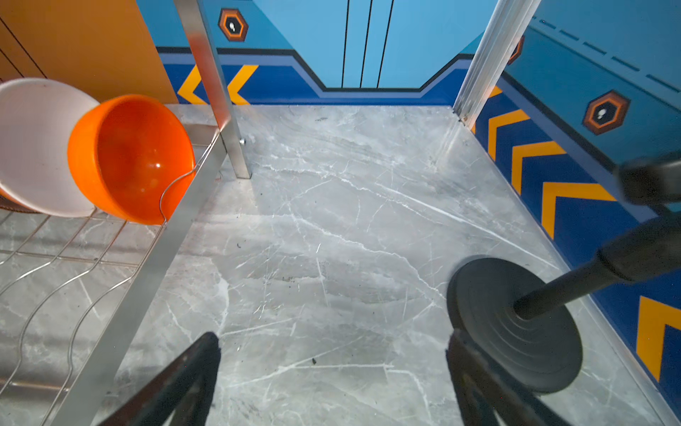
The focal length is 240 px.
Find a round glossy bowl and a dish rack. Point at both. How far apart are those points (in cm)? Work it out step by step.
Round glossy bowl: at (131, 151), depth ≈ 25.1 cm
Dish rack: at (83, 269), depth ≈ 24.7 cm
Offset across the image ≈ 12.4 cm
Depth offset = 25.1 - 24.7 = 0.4 cm
Distance = √(offset across the image² + depth offset²) = √(12.4² + 0.4²) = 12.4 cm
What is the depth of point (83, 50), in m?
0.396
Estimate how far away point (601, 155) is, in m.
0.293
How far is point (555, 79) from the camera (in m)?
0.342
